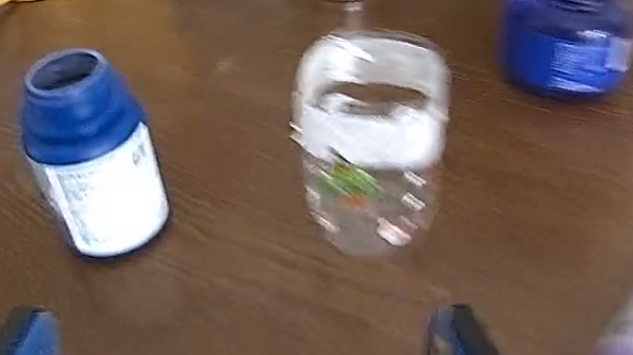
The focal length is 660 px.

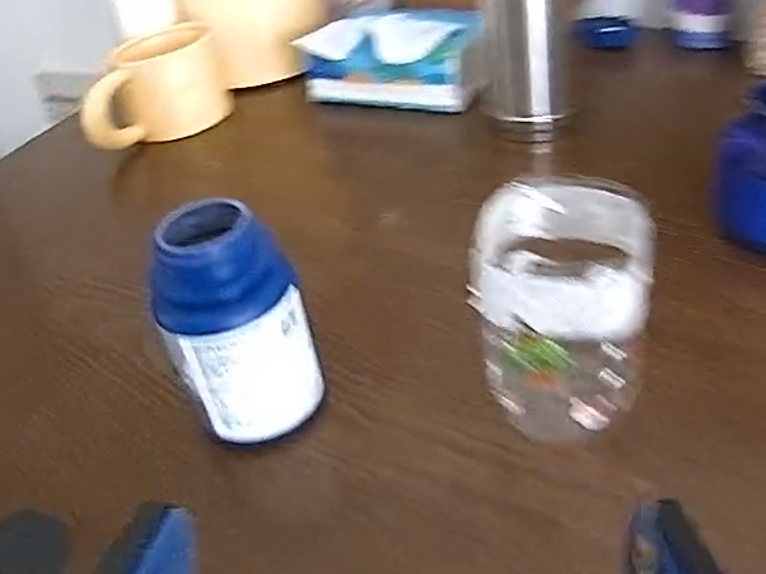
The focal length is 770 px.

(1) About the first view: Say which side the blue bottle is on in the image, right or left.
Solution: left
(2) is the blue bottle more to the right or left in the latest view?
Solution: left
